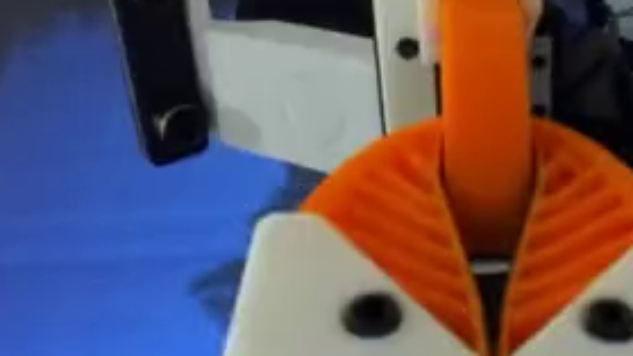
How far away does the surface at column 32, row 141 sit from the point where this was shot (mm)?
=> Maybe 3235 mm.
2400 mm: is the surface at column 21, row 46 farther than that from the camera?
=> Yes.
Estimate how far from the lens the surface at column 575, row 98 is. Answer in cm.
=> About 35 cm.
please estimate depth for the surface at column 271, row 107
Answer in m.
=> It's about 0.35 m away.
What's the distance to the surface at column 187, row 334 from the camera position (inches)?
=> Roughly 111 in from the viewpoint.
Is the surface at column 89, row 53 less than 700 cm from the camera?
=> Yes.
